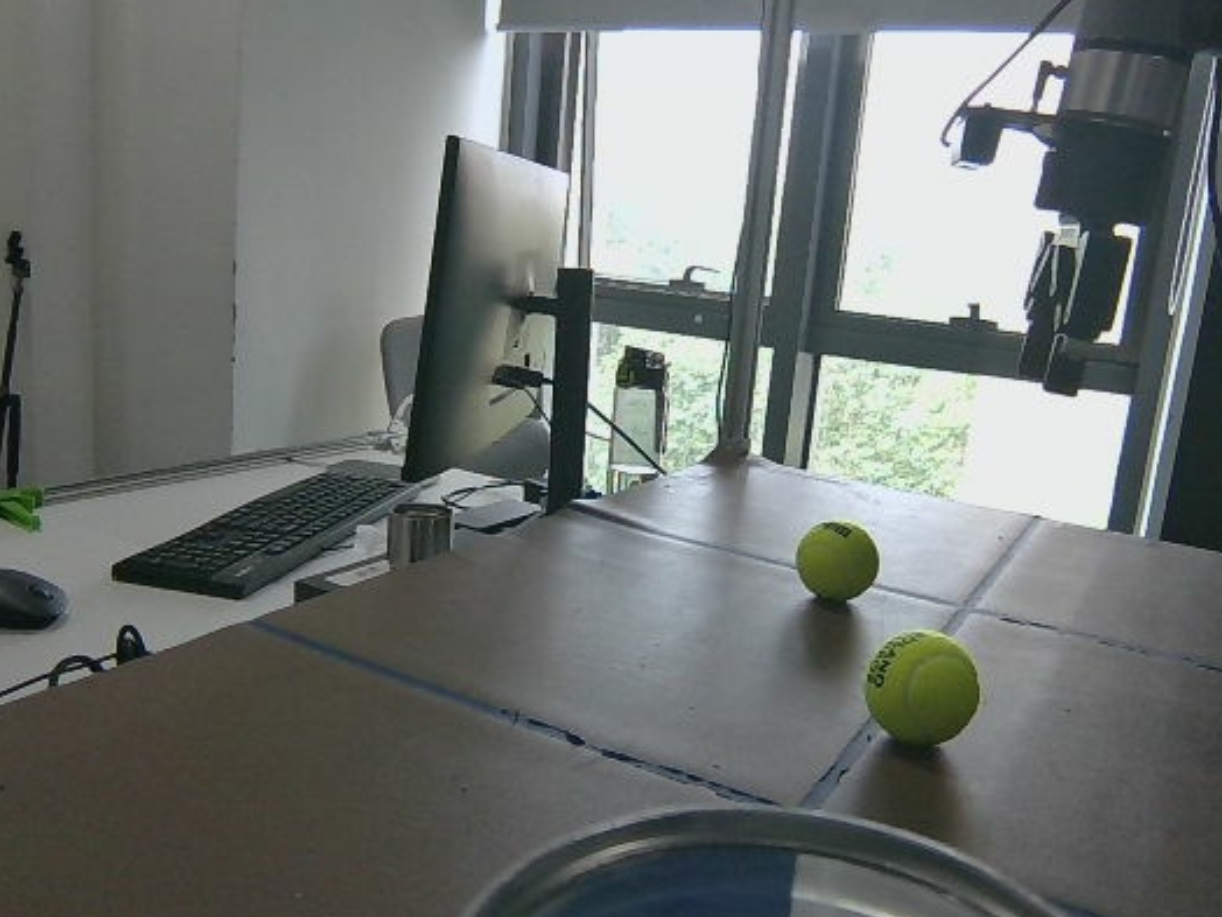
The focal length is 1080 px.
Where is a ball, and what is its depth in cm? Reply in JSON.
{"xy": [922, 684], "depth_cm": 62.6}
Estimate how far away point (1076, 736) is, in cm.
68.1
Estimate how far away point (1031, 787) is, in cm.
60.9
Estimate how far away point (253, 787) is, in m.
0.532
